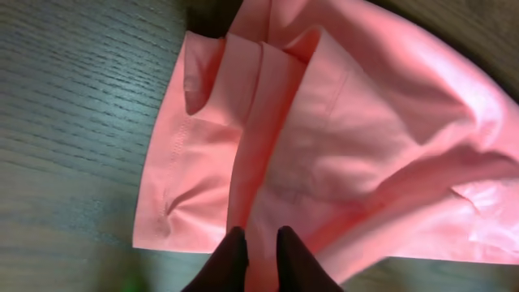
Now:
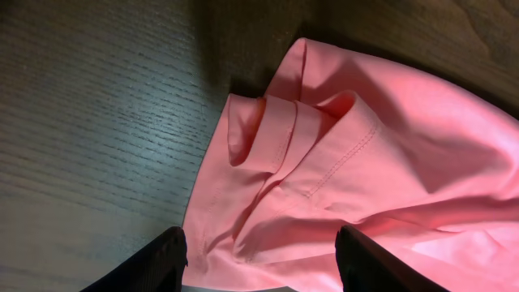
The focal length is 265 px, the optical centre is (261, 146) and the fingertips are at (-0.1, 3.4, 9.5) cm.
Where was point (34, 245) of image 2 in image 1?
out of view
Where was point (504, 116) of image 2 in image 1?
[474, 68]
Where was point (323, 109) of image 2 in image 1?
[291, 53]
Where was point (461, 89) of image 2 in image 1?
[434, 37]
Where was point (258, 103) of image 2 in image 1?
[219, 44]
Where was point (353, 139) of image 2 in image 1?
[328, 82]
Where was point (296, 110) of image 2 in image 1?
[262, 50]
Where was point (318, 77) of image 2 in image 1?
[287, 14]
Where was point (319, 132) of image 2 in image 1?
[289, 82]
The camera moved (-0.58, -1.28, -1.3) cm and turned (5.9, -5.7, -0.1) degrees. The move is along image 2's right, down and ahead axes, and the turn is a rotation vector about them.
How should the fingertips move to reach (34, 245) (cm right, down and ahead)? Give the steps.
In image 1: out of view, so can't triangulate
Depth ≈ 18.1 cm
Right of the camera ≈ -15.8 cm
Down from the camera ≈ 6.9 cm
Offset = (right, down, depth) − fingertips = (-15.8, 6.9, 18.1) − (-0.1, 3.4, 9.5) = (-15.7, 3.5, 8.6) cm
Is that point where the fingertips would close? no
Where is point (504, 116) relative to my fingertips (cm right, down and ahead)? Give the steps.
In image 1: (474, 68)
Lens distortion: small
With the camera's turn undone = (474, 68) rotated by (-5.9, 5.7, 0.1) degrees = (515, 92)
Shift in y = 92 − 116 = -24 px
Pixels from centre = 92 − 146 = -54 px
Depth = (focal length × move down − pixels from centre × move ahead) ÷ shift = (265 × (-1.28) − (-54) × (-1.3)) ÷ (-24) = (-339.2 − 70.2) ÷ (-24) = -409.4 ÷ (-24) = 17.1 cm
Right of the camera ≈ 16.0 cm
Down from the camera ≈ -2.0 cm
Offset = (right, down, depth) − fingertips = (16.0, -2.0, 17.1) − (-0.1, 3.4, 9.5) = (16.1, -5.4, 7.6) cm
Is that point where the fingertips would close? no
